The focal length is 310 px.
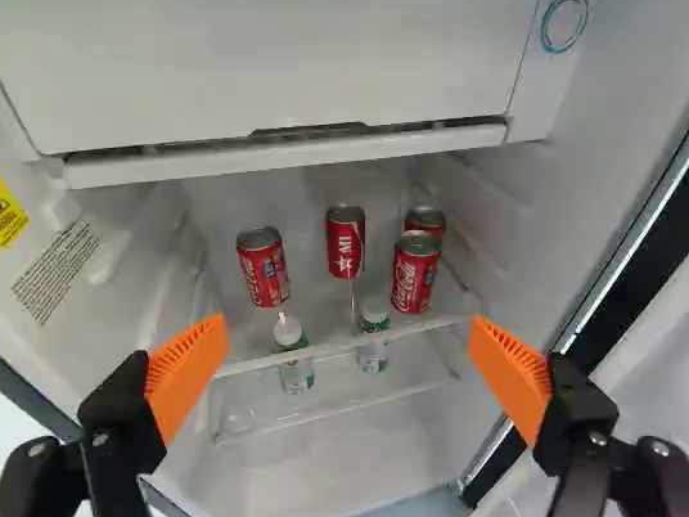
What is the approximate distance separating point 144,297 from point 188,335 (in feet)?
0.66

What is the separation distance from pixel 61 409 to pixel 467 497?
2.038 feet

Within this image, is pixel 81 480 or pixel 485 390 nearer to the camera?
pixel 81 480

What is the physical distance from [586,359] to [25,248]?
0.45 meters

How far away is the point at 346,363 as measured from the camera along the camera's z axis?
1.818ft

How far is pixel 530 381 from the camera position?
0.12 metres

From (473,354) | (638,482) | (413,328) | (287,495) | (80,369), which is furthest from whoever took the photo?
(287,495)

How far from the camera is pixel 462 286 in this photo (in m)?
0.45

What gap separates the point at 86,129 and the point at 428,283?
347 millimetres

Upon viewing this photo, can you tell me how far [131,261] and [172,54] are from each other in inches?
7.98

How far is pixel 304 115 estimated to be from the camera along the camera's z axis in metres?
0.21

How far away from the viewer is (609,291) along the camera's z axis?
0.833 ft

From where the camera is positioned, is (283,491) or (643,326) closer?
(643,326)

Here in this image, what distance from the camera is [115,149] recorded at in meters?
0.21

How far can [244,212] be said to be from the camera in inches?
21.04

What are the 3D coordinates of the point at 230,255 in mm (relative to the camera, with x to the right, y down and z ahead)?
(-204, -5, 559)

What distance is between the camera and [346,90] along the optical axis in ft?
0.68

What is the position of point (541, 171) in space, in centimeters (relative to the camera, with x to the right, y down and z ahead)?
(18.9, -8.3, 28.4)

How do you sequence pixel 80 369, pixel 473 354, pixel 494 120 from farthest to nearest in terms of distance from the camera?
pixel 494 120
pixel 80 369
pixel 473 354

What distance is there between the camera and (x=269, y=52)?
0.18m

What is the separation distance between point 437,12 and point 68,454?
0.28 metres

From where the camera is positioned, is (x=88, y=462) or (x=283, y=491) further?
(x=283, y=491)

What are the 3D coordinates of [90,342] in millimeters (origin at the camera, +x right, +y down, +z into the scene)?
(-185, 62, 226)
